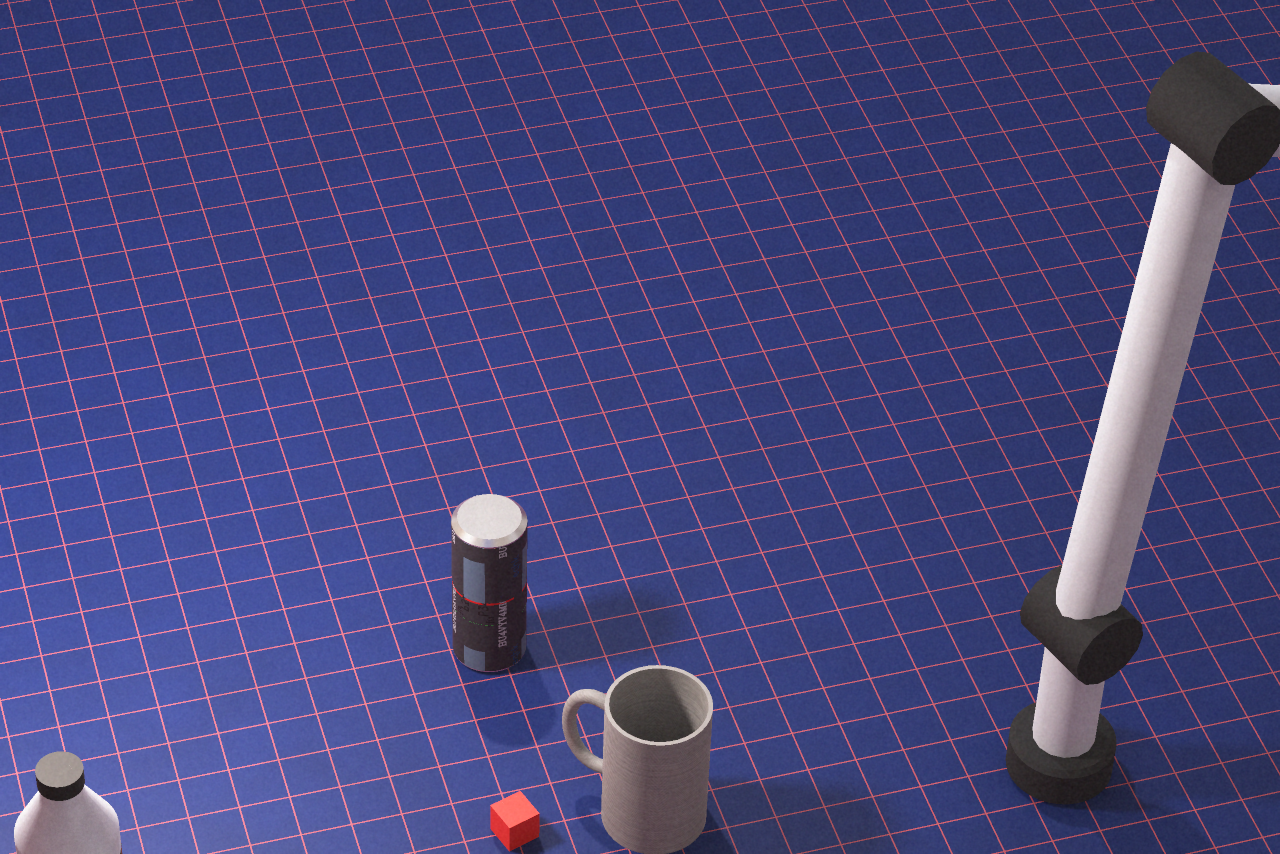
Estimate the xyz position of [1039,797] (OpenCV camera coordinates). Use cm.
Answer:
(27.8, 25.7, 252.1)

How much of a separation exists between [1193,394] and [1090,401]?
0.08 meters

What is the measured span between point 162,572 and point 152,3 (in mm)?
701

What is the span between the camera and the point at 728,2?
3198mm

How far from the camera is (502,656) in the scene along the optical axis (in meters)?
2.59

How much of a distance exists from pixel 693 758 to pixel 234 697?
35.8 cm

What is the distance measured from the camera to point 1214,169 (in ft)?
7.09

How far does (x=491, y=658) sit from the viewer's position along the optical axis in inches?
101.86

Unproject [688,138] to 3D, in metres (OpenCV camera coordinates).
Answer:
(0.041, -0.243, 3.056)

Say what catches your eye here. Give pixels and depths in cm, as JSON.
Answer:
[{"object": "mug", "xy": [650, 756], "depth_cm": 241.4}, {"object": "can", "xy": [489, 582], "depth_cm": 253.4}]

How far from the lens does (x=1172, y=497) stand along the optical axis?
2754 mm

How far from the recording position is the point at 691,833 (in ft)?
8.15

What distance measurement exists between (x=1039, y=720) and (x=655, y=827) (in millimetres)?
277

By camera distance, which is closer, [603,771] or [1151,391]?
[1151,391]

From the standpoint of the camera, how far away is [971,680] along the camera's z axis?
2609 millimetres

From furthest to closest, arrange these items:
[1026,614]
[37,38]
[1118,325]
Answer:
[37,38] → [1118,325] → [1026,614]

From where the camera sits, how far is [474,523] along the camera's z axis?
2.52m

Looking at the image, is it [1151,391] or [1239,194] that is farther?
[1239,194]
